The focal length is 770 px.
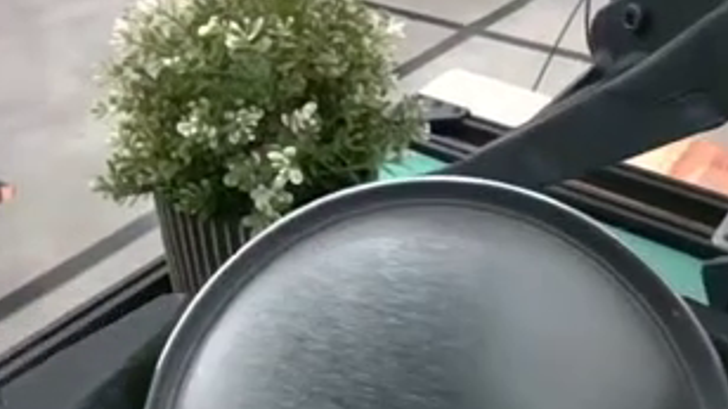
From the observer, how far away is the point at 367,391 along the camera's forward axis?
3.52 inches

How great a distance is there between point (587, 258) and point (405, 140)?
328mm

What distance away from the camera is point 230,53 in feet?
1.187

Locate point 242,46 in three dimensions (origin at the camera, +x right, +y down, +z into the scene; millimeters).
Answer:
(-58, -75, 361)

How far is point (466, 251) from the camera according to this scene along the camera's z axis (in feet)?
0.309

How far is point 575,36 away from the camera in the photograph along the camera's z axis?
3085 millimetres

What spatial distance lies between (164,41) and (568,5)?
10.558ft

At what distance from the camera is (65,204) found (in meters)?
2.181

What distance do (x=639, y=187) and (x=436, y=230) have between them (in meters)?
0.548

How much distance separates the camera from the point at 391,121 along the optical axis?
1.359 ft

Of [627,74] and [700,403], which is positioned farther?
[627,74]

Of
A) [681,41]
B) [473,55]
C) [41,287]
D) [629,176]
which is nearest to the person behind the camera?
[681,41]

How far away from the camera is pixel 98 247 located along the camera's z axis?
2.011m

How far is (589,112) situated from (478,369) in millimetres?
49

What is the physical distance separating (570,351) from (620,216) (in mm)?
508

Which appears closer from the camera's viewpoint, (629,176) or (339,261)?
(339,261)

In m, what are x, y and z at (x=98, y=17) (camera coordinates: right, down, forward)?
(-1.177, -0.826, 3.362)

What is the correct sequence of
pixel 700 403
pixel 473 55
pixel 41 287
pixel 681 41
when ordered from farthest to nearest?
pixel 473 55
pixel 41 287
pixel 681 41
pixel 700 403

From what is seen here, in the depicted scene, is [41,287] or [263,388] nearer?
[263,388]

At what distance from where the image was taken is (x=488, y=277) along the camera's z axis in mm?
93

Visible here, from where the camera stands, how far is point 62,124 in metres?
2.569

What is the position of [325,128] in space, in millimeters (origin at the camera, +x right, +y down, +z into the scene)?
(-20, -38, 385)
